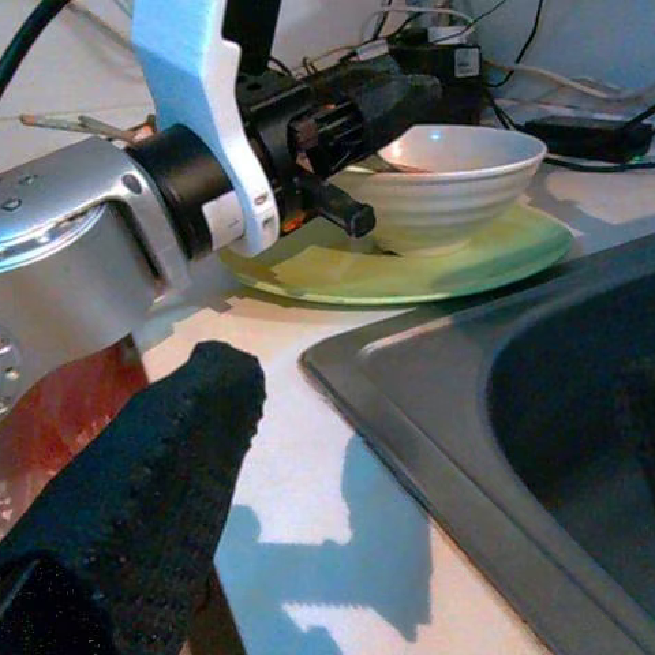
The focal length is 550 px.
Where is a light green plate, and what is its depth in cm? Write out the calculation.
Location: (315, 265)
Edge pixels: (230, 269), (568, 248)
Apparent size = √((568 - 230)² + (269 - 248)²) = 339 px
Physical size ≈ 20.5 cm
Distance from the camera = focal length · physical size / apparent size = 550 · 20.5 / 339 = 33.3 cm
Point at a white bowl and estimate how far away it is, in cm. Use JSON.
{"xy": [427, 212], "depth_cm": 30.2}
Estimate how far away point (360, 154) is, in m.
0.261
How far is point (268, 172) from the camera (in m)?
0.232
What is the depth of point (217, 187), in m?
0.214
